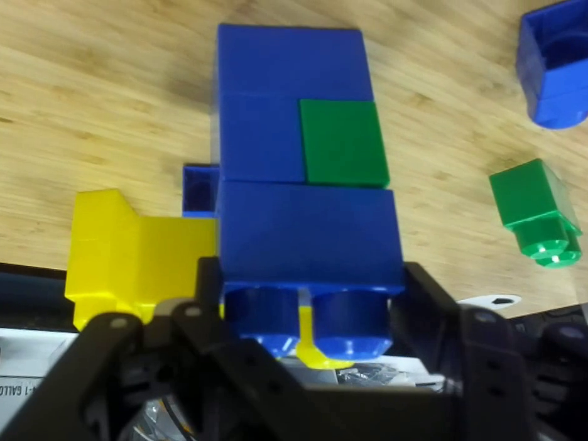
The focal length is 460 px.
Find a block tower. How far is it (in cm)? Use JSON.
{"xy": [306, 212], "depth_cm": 16.0}
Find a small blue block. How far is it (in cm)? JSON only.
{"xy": [200, 174], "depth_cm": 29.0}
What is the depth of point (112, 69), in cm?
21.8
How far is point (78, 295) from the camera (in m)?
0.292
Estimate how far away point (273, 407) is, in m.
0.080
